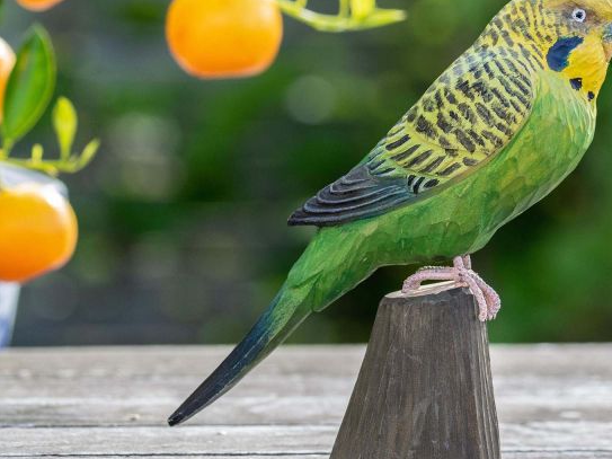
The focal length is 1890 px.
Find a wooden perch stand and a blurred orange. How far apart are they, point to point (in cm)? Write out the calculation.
Wooden perch stand: pixel (423, 398), depth: about 55.3 cm
Blurred orange: pixel (224, 27), depth: about 59.2 cm
Offset across the image: about 12.7 cm
Depth offset = 59.2 - 55.3 = 3.9 cm
Distance = sqrt(offset across the image^2 + depth offset^2) = sqrt(12.7^2 + 3.9^2) = 13.3 cm
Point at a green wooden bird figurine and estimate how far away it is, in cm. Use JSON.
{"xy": [453, 162], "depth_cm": 54.3}
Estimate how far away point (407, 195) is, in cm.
54.6
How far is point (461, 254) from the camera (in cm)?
55.3
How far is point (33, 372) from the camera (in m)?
0.71
